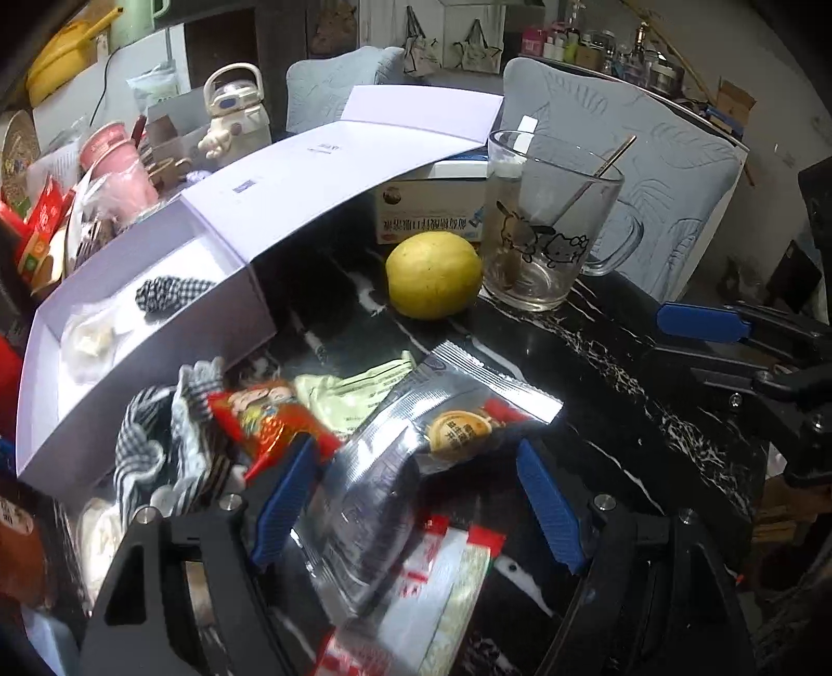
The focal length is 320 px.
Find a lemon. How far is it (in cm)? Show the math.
Location: (434, 271)
Opposite edges: (388, 281), (481, 269)
Span in the image = sqrt((481 - 388)^2 + (281 - 269)^2) = 94 px
Real span: about 5.5 cm
Depth = focal length * real span / span in the image = 320 * 5.5 / 94 = 18.7 cm
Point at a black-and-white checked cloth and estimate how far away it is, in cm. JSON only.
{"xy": [160, 294], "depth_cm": 19.0}
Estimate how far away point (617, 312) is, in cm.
22.4
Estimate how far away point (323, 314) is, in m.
0.212
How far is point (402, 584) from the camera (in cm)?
10.7
